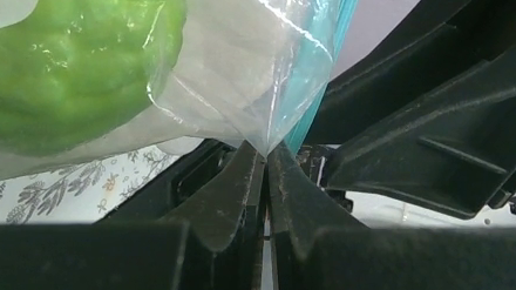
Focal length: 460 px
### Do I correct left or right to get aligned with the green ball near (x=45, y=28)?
Left, no doubt.

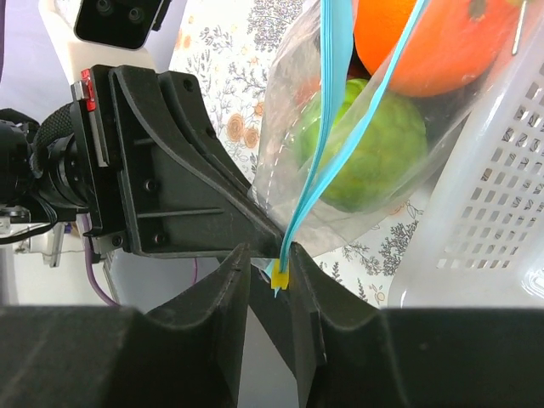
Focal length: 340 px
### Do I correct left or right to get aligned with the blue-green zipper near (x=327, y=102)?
Right, no doubt.

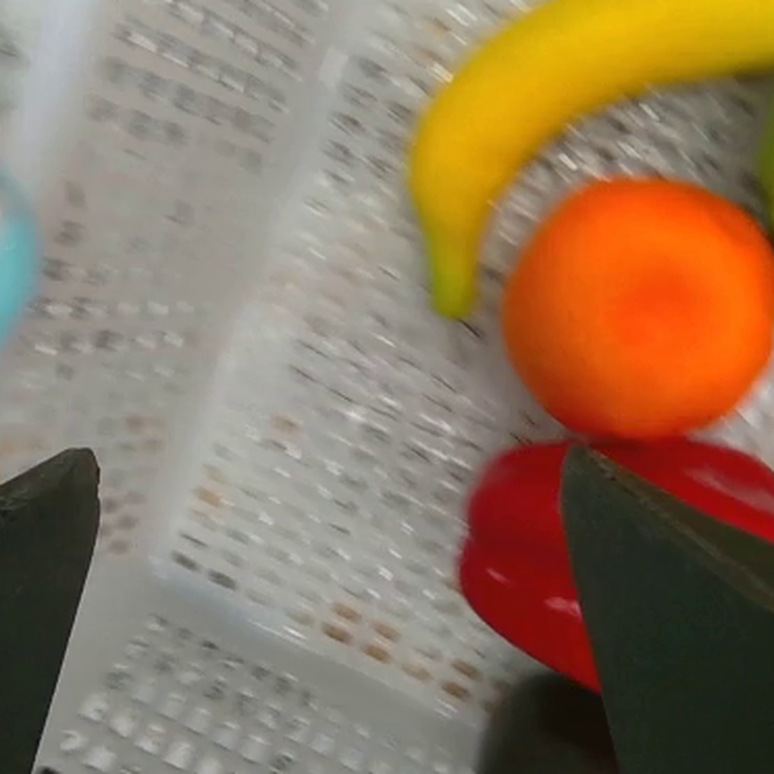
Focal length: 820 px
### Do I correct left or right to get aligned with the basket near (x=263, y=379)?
Left, no doubt.

